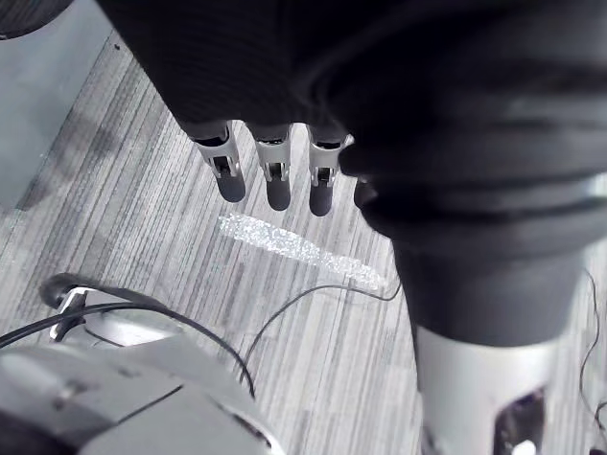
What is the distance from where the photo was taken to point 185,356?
0.290 metres

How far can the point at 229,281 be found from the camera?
1.904 ft

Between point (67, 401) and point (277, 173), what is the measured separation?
0.509 ft

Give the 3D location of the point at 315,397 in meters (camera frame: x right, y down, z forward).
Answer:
(0.025, 0.383, 0.636)

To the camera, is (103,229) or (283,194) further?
(103,229)

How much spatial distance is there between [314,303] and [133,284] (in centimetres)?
36.4

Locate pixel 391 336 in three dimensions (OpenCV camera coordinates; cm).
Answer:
(23.5, 29.4, 75.7)

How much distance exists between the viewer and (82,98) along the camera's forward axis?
1.674ft

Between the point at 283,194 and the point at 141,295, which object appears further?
the point at 141,295

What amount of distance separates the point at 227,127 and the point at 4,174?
48.3cm

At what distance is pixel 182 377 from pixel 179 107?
199 mm

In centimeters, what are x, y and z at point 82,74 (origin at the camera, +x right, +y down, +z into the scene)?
(-35.1, -24.4, 47.3)

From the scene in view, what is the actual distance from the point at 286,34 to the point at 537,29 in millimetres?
41

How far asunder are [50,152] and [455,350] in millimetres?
636

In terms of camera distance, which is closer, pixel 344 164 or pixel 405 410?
pixel 344 164

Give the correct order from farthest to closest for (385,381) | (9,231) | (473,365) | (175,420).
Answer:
(385,381) → (9,231) → (175,420) → (473,365)

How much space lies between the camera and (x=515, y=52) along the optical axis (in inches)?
1.60

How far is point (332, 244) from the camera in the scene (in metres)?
0.695

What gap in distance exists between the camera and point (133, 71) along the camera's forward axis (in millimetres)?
549

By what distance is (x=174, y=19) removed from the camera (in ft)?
0.206

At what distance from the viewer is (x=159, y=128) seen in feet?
1.824

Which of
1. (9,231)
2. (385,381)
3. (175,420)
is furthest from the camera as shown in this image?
(385,381)

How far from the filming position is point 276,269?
0.627 meters
